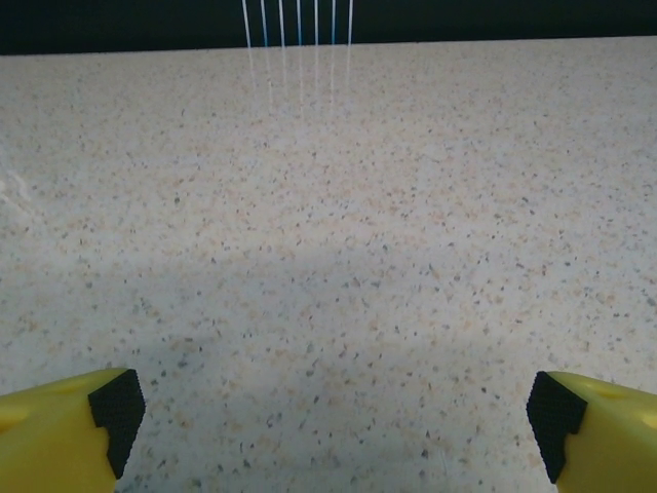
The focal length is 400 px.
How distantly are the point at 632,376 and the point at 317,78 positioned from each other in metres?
0.317

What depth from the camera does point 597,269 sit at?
0.205 metres

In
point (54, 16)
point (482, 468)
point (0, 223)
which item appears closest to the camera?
point (482, 468)

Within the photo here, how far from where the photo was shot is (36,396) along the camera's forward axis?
74mm

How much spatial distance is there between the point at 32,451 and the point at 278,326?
12.0 centimetres

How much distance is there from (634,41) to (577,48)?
7.5 cm

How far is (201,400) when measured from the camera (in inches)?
6.13

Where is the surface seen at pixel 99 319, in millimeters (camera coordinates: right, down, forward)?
(-105, 34, 181)

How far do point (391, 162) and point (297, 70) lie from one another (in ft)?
0.550

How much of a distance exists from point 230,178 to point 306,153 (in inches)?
2.19

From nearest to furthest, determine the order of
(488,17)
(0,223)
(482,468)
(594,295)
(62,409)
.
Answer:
(62,409) → (482,468) → (594,295) → (0,223) → (488,17)

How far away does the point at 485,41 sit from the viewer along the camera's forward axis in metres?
0.435

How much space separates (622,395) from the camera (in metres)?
0.075

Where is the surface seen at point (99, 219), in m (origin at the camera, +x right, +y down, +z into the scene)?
(-0.132, -0.015, 0.228)

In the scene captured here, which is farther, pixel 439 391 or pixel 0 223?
pixel 0 223

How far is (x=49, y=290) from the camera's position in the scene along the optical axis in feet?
0.631

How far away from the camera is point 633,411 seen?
7.0cm

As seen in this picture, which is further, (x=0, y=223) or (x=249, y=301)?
(x=0, y=223)

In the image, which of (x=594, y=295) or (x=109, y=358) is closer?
(x=109, y=358)

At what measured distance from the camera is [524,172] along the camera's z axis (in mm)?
265

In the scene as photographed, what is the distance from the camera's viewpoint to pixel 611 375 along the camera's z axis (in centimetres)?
16.4

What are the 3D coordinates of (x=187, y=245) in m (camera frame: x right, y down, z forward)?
(-0.076, 0.000, 0.214)

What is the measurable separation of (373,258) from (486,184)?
10.1 cm
